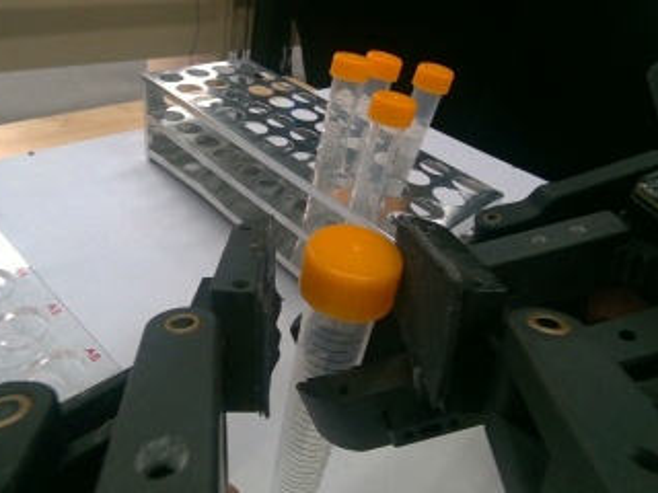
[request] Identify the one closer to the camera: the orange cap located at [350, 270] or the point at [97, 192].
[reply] orange cap located at [350, 270]
